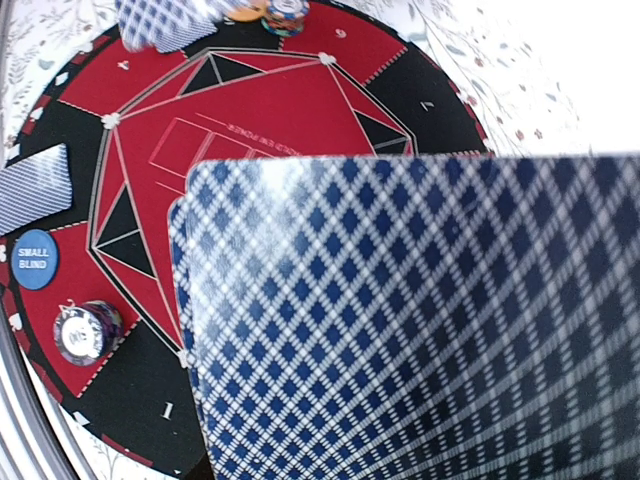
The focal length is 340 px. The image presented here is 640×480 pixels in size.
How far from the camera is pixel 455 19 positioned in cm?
36.8

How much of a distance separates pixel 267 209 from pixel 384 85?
31.4 cm

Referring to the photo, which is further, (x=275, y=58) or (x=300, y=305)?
(x=275, y=58)

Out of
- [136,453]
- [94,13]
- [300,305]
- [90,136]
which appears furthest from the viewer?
[94,13]

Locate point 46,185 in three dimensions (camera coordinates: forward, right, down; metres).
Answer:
(0.213, -0.225, -0.043)

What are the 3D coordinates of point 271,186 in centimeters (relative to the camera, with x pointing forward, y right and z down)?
(3.8, -0.6, -0.6)

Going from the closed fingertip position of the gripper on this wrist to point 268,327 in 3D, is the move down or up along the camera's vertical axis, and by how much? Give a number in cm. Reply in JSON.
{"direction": "up", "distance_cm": 4.1}

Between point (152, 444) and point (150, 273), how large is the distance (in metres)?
0.13

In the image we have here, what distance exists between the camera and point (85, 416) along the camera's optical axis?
0.629ft

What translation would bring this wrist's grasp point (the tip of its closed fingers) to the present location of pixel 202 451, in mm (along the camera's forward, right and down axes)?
(115, -90, 106)

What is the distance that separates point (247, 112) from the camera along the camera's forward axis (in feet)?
0.89

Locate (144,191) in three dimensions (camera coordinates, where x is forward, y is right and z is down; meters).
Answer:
(0.238, -0.137, -0.036)

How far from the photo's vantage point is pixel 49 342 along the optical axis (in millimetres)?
197

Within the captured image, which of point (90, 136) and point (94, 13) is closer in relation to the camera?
point (90, 136)

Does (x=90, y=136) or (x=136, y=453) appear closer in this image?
(x=136, y=453)

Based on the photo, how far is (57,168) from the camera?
8.54 inches

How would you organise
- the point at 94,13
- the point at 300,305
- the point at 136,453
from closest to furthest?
the point at 300,305, the point at 136,453, the point at 94,13

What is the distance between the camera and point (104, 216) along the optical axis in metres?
0.23

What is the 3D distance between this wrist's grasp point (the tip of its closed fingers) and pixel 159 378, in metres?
0.18

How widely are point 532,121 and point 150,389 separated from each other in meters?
0.49

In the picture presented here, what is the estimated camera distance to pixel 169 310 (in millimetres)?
226

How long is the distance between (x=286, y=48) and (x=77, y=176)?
0.22 meters

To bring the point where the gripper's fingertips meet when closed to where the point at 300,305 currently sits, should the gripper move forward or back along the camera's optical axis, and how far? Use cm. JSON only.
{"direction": "back", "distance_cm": 5.4}

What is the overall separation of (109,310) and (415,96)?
0.33m

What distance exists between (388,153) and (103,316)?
262 millimetres

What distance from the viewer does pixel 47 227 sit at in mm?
213

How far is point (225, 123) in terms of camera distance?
264 millimetres
